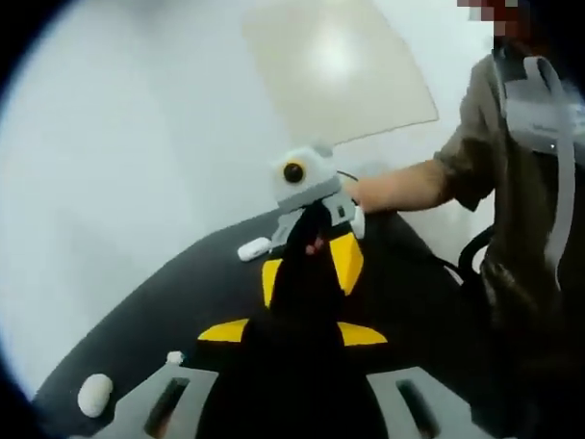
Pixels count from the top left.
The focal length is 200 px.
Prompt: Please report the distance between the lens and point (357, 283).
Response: Close to 16.6 centimeters.

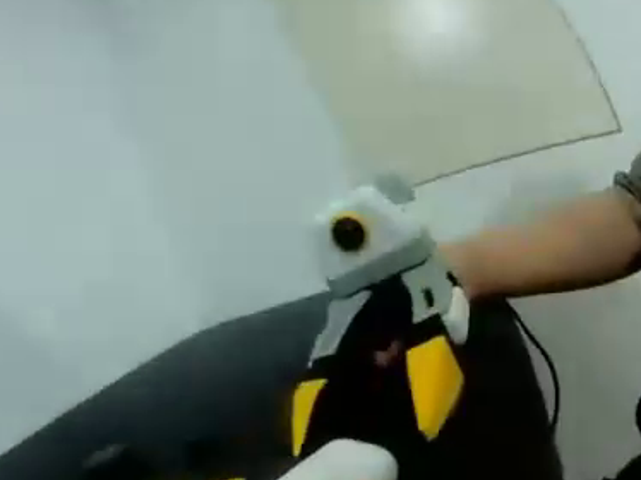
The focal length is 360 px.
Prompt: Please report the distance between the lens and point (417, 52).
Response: Close to 65.6 centimeters.

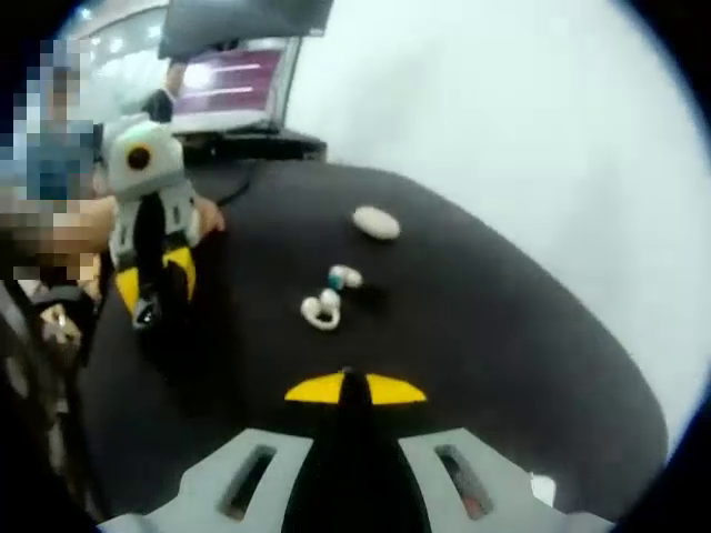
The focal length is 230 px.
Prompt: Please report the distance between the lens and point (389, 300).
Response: Close to 20.3 centimeters.

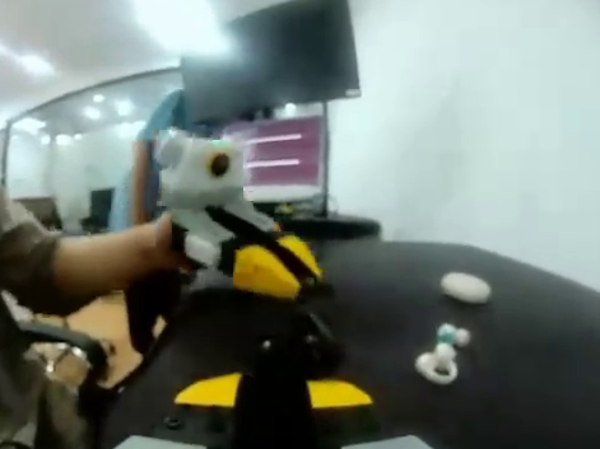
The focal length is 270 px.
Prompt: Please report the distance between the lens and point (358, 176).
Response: Close to 171.0 centimeters.

